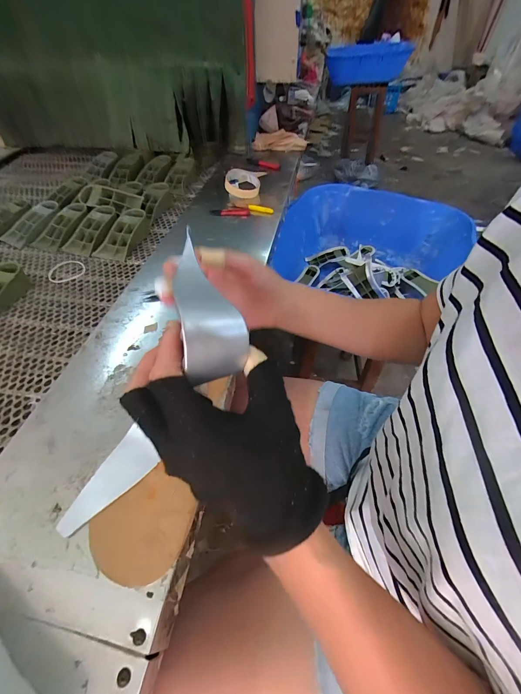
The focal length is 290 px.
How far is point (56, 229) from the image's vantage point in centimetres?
64.0

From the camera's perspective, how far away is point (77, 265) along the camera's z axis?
23.47 inches

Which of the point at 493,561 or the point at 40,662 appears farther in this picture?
the point at 40,662

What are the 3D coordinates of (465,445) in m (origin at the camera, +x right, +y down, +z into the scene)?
(0.120, 0.058, 0.168)

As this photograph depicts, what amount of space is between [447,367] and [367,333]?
0.147m

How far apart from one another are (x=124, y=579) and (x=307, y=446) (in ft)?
0.999

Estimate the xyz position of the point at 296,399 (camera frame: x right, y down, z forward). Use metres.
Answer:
(0.065, 0.095, 0.522)

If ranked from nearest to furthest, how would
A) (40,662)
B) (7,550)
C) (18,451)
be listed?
(40,662) → (7,550) → (18,451)

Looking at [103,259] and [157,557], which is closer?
[157,557]

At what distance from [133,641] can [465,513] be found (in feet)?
0.895

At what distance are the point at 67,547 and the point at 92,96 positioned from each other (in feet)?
3.791

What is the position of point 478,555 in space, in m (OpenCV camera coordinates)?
(0.108, 0.103, 0.142)

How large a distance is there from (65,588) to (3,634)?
0.161 feet

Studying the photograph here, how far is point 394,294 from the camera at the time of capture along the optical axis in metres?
0.789

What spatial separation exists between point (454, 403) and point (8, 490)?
422mm

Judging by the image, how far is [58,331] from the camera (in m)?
0.478

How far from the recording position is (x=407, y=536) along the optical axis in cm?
21.9

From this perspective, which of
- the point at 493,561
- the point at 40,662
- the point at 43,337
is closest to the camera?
the point at 493,561

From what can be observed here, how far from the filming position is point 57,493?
0.301 metres

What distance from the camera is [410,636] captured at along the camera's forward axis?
0.176 metres

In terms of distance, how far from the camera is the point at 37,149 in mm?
938

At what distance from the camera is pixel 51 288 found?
1.816ft

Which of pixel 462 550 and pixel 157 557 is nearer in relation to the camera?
pixel 462 550
